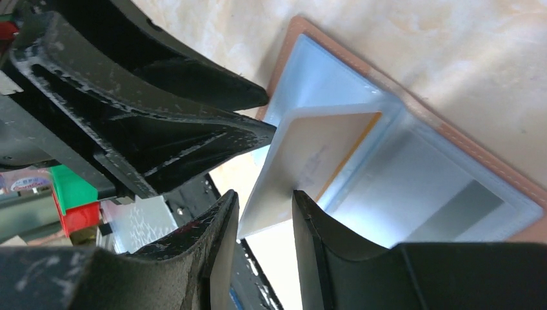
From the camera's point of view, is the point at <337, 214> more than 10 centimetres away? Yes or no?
Yes

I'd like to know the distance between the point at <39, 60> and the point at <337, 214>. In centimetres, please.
Approximately 15.8 centimetres

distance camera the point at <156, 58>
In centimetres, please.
Approximately 14.9 centimetres

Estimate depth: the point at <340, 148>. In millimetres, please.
Approximately 141 millimetres

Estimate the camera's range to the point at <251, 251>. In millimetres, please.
Approximately 263 millimetres

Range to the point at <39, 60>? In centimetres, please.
Approximately 8.3 centimetres

